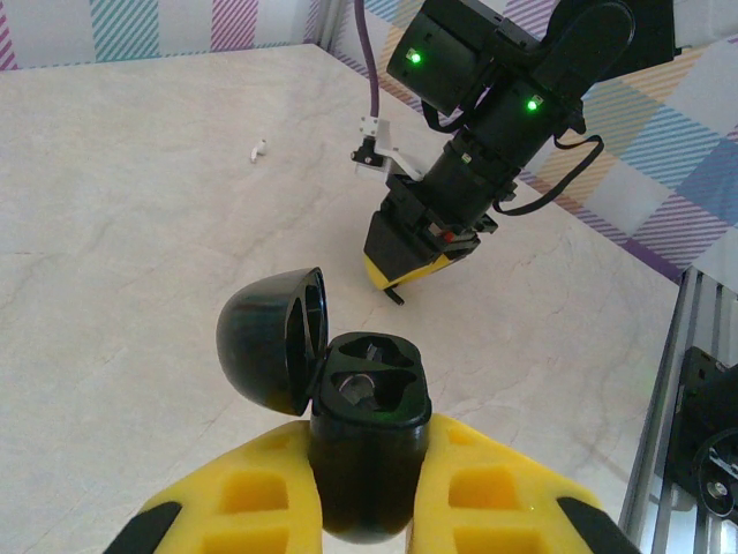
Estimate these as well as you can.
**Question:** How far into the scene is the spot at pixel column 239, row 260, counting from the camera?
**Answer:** Its depth is about 393 millimetres.

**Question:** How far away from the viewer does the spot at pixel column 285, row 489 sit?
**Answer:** 66 millimetres, roughly.

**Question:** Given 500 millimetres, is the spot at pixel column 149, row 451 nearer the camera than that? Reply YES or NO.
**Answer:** YES.

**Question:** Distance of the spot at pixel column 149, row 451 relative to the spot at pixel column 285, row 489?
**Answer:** Roughly 241 millimetres.

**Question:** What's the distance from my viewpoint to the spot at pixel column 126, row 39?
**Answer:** It's 575 millimetres away.

